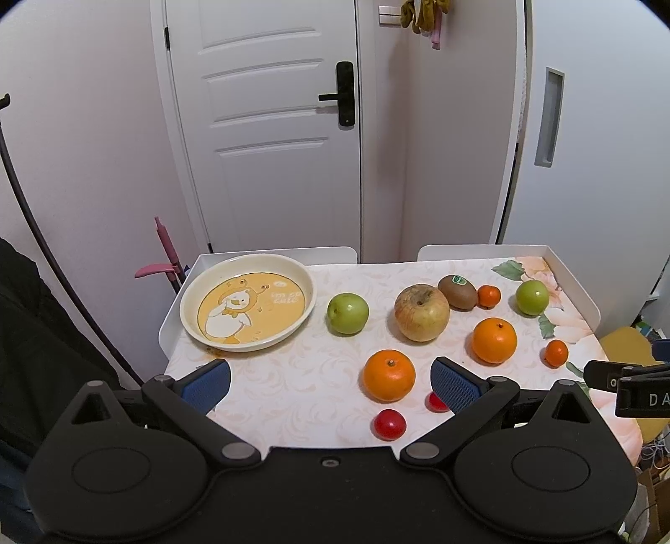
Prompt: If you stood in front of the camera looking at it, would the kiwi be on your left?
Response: yes

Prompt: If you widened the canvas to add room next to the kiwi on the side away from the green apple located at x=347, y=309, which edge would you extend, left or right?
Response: right

